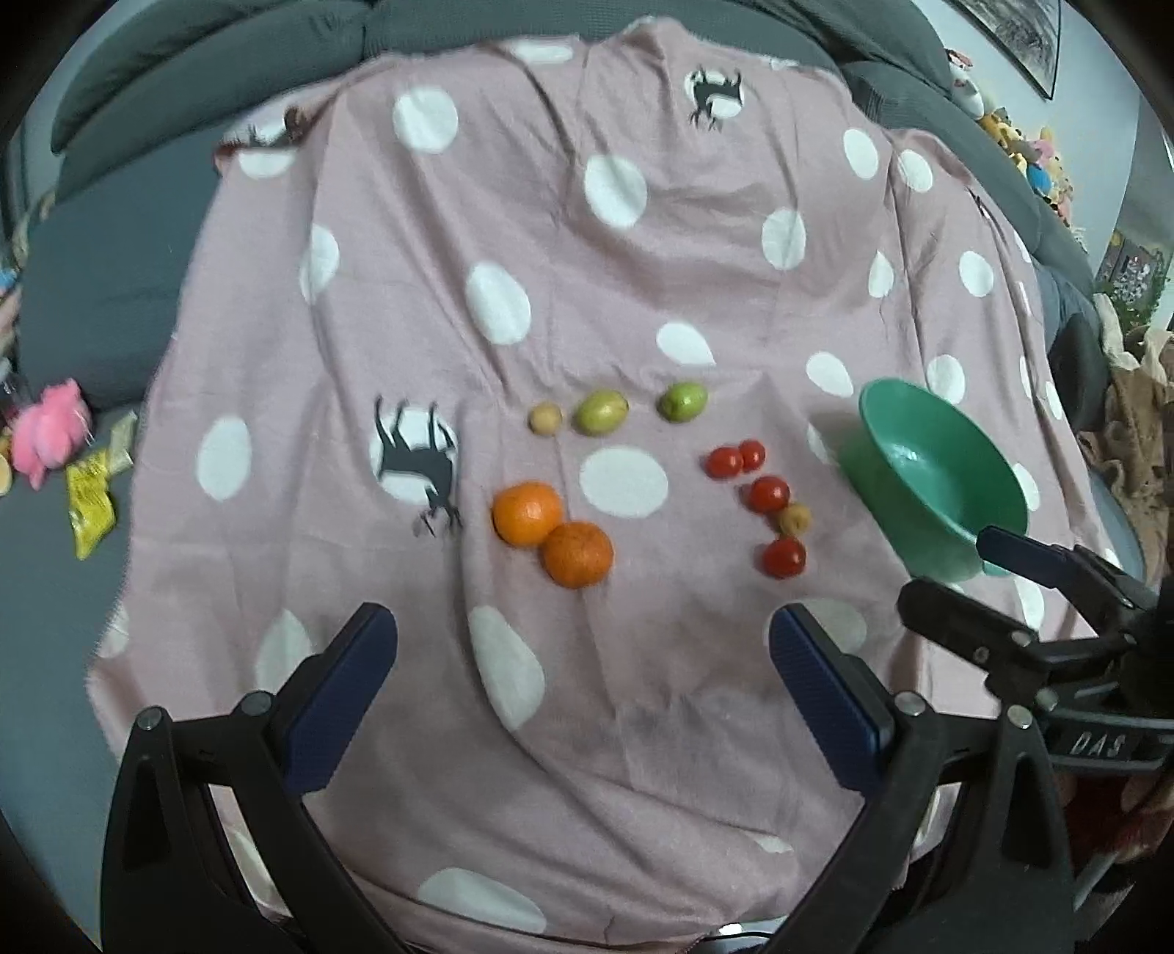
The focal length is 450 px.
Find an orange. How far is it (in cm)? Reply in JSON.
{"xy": [577, 551], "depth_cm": 26.4}
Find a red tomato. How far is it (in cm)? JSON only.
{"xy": [784, 558], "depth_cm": 28.2}
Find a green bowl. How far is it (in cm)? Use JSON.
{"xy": [931, 478], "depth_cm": 37.9}
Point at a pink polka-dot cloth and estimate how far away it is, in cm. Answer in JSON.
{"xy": [495, 230], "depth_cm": 34.8}
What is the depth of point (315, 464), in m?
0.280
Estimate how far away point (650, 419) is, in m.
0.398
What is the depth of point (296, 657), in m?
0.203
